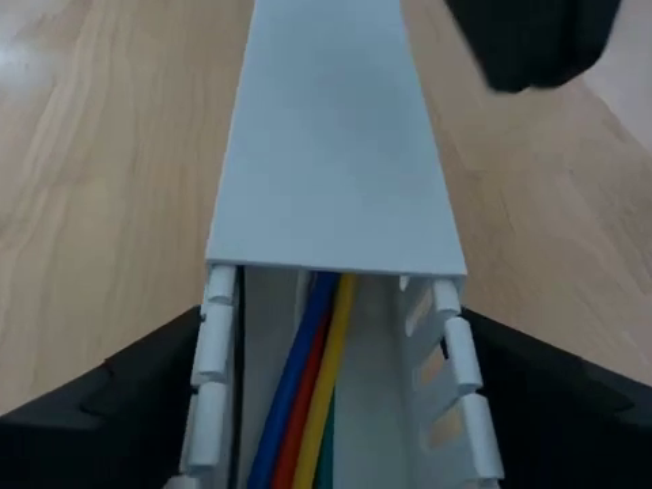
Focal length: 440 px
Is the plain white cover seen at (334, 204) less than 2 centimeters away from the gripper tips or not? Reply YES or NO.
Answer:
NO.
